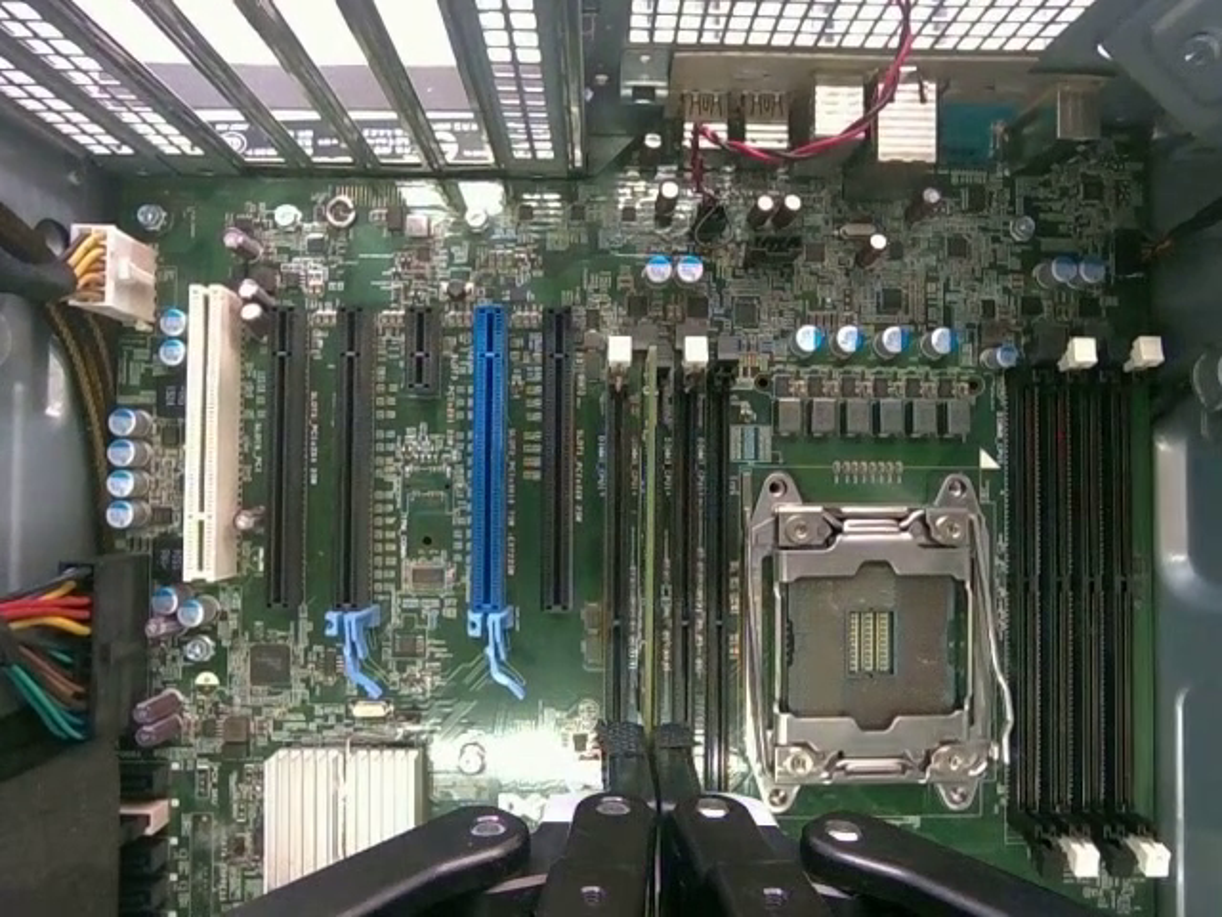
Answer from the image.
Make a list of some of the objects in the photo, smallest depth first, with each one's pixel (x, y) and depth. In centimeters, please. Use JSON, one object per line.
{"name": "multicolored cable bundle", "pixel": [44, 629], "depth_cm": 19.5}
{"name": "multicolored cable bundle", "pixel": [86, 256], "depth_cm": 20.3}
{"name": "white power connector", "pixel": [128, 295], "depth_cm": 21.8}
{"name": "white expansion slot", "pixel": [212, 396], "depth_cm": 21.8}
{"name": "silver heatsink", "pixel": [321, 807], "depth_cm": 22.1}
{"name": "blue expansion slot", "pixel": [489, 614], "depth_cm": 22.2}
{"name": "black memory slot", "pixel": [289, 337], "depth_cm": 22.4}
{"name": "black memory slot", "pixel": [356, 327], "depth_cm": 22.6}
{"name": "black expansion slot", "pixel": [422, 319], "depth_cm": 22.7}
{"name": "green motherboard", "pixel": [505, 469], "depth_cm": 23.0}
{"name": "black memory slot", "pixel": [558, 390], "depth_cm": 23.0}
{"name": "black memory slot", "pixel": [617, 591], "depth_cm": 23.0}
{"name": "black memory slot", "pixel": [686, 404], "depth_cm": 23.2}
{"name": "black memory slot", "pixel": [716, 520], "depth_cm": 23.2}
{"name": "black memory slot", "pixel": [1119, 419], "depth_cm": 23.3}

